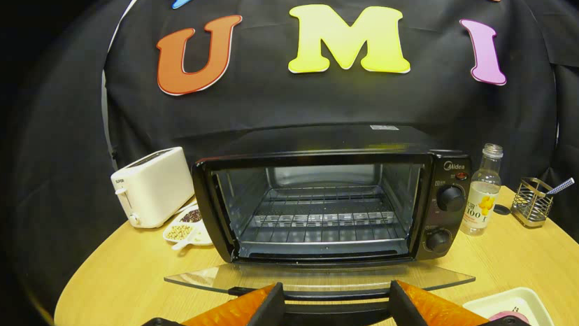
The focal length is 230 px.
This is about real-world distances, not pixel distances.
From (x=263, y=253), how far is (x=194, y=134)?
0.484 meters

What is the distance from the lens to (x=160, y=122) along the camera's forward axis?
622mm

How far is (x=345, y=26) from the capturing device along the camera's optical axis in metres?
0.509

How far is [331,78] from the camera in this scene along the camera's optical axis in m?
0.554

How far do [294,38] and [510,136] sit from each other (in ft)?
2.519

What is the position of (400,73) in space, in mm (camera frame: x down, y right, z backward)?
(-290, 281, -514)

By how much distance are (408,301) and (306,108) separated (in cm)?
55.7

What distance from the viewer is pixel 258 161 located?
224mm

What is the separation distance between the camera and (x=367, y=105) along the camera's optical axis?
55.9 cm

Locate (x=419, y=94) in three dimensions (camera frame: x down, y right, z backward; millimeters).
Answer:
(-230, 342, -520)

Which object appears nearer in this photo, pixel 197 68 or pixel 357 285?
pixel 357 285

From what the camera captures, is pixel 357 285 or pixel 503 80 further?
pixel 503 80

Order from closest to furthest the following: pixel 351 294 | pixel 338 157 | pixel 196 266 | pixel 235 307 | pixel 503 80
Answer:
pixel 235 307 → pixel 351 294 → pixel 338 157 → pixel 196 266 → pixel 503 80

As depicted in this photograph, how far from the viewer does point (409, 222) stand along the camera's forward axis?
9.24 inches

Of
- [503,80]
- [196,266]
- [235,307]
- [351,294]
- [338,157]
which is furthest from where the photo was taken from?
[503,80]

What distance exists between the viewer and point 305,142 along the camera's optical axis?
0.868ft

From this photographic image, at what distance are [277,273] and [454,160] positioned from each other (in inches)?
11.16

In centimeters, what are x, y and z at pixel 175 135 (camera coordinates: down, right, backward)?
(-10.7, -35.9, -62.9)

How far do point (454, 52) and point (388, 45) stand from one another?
213 mm

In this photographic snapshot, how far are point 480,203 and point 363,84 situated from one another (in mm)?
437

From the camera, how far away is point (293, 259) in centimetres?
27.1

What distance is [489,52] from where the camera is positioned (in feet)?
1.337

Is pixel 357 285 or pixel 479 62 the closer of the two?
pixel 357 285
